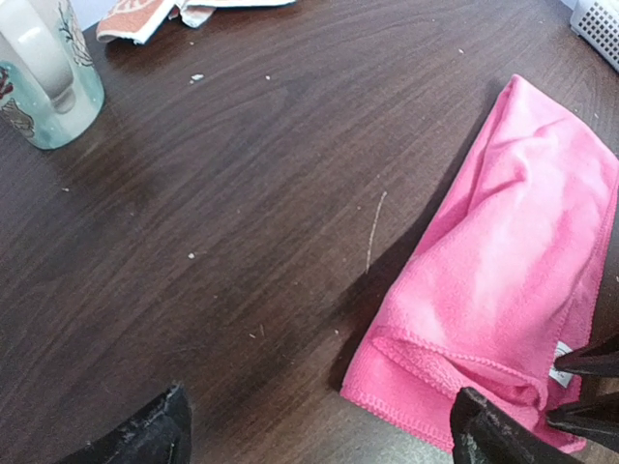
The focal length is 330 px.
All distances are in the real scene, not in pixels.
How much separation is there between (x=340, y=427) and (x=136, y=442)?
119 mm

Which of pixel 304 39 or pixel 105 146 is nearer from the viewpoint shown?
pixel 105 146

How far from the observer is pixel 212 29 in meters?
0.238

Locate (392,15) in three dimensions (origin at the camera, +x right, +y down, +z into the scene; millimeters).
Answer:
(76, -233, 274)

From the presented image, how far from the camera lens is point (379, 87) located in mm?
233

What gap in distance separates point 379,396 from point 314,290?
0.218ft

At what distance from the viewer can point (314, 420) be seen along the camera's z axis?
6.03 inches

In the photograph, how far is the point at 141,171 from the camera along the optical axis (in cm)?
18.6

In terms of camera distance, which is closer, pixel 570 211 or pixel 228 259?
pixel 228 259

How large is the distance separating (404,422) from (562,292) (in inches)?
5.23

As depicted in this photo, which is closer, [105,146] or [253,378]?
[253,378]

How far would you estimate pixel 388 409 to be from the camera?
147 mm

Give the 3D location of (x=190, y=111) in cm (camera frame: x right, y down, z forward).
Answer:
(-9.0, -9.2, 20.5)

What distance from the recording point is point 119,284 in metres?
0.162

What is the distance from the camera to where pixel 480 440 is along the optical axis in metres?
0.071

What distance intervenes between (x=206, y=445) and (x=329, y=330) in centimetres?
9.2

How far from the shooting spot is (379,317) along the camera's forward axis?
154 millimetres

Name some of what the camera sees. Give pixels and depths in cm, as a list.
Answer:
- orange towel (145,14): 20.2 cm
